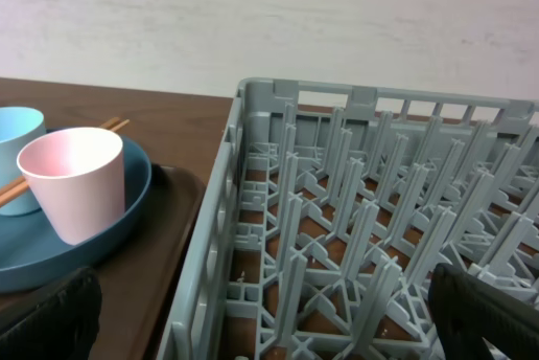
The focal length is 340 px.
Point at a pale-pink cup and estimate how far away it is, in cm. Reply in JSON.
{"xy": [70, 161], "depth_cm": 29.9}
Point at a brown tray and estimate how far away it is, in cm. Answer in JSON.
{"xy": [138, 271], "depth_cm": 28.1}
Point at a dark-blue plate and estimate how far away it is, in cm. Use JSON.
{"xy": [7, 255], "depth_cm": 28.1}
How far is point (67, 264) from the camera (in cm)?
24.3
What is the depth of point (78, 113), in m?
0.516
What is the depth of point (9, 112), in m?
0.320
